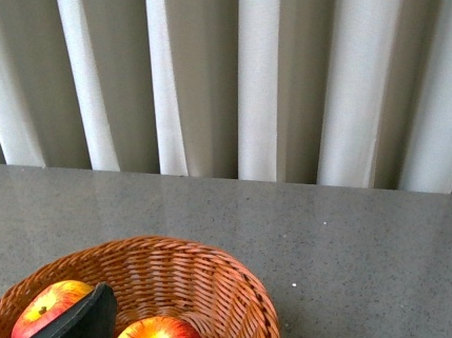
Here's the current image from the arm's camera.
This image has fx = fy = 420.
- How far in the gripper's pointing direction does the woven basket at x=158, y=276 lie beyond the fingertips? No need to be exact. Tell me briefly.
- Roughly 250 millimeters.
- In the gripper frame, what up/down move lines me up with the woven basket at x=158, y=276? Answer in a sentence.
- It's 195 millimeters down in the gripper's frame.
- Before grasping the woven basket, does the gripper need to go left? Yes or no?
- yes
